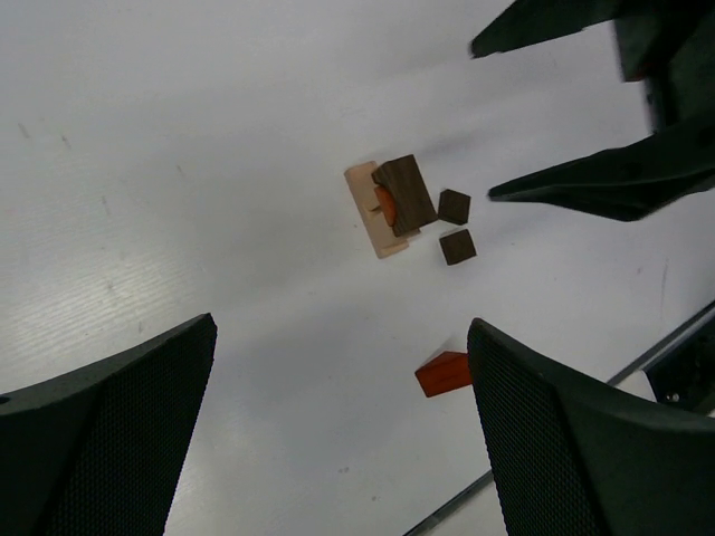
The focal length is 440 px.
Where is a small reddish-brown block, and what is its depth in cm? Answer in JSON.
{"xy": [445, 374], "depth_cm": 41.3}
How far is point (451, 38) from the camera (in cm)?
48.4
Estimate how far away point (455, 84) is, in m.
0.479
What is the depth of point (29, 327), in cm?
32.3
